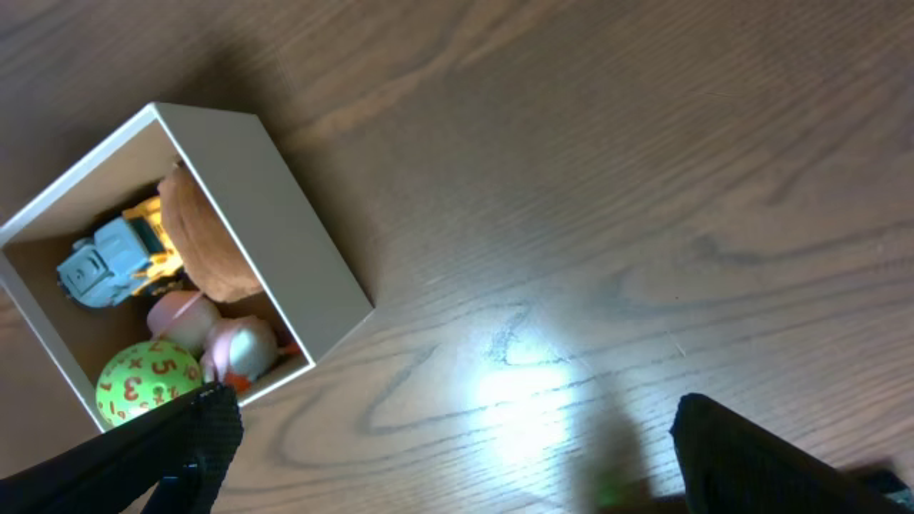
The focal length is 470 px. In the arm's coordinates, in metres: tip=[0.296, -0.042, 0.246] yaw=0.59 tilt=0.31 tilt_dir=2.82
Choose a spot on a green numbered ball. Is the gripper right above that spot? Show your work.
Green numbered ball: at (150, 373)
Where the gripper would land: (521, 238)
Gap right in the image: about -0.253 m
Gap up in the image: about -0.093 m
Image right, in the arm's axes = (cos(yaw), sin(yaw)) = (cos(0.59), sin(0.59)) = (0.831, 0.556)
Image up, in the arm's axes = (-sin(yaw), cos(yaw)) = (-0.556, 0.831)
Move = gap right * image right + gap up * image up = -0.253 * (0.831, 0.556) + (-0.093) * (-0.556, 0.831) = (-0.159, -0.218) m
New position = tip + move = (0.296, -0.042) + (-0.159, -0.218) = (0.137, -0.260) m
Distance to move = sqrt((-0.159)^2 + (-0.218)^2) = 0.270 m
Lined up (within 0.02 m)? 0.270 >= 0.02, so no
